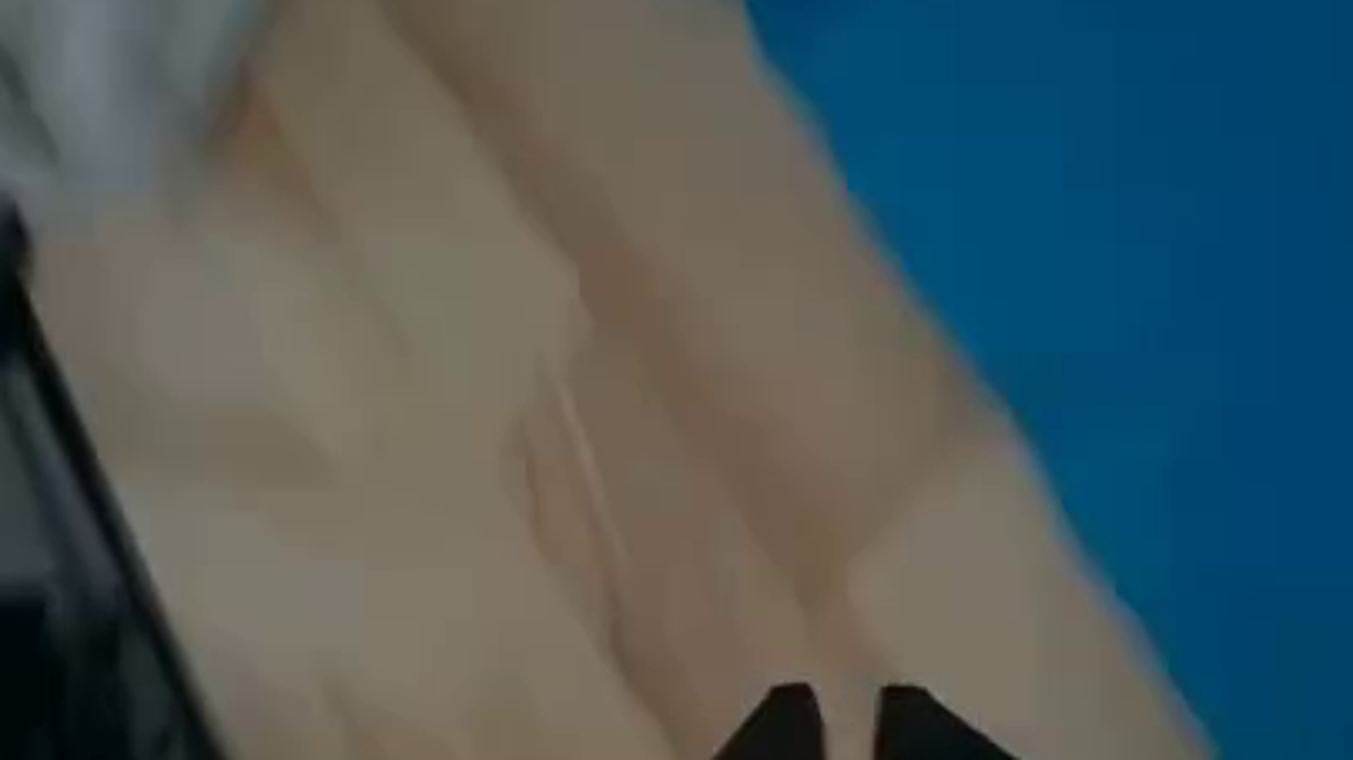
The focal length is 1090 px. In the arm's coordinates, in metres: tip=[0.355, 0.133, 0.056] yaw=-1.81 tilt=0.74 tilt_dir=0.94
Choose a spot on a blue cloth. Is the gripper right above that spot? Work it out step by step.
Blue cloth: pixel (1257, 162)
Spot straight below the gripper: (1097, 628)
Error right in the picture ≈ 0.019 m
Error up in the picture ≈ 0.063 m
Picture right, in the arm's axes = (cos(yaw), sin(yaw)) = (cos(-1.81), sin(-1.81)) = (-0.237, -0.972)
Picture up, in the arm's axes = (-sin(yaw), cos(yaw)) = (0.972, -0.237)
Move = error right × picture right + error up × picture up = 0.019 × (-0.237, -0.972) + 0.063 × (0.972, -0.237) = (0.057, -0.033) m
New position = tip + move = (0.355, 0.133) + (0.057, -0.033) = (0.412, 0.100) m
Length of the move = √(0.057² + (-0.033)²) = 0.066 m
Lined up (within 0.02 m)? 0.066 ≥ 0.02, so no
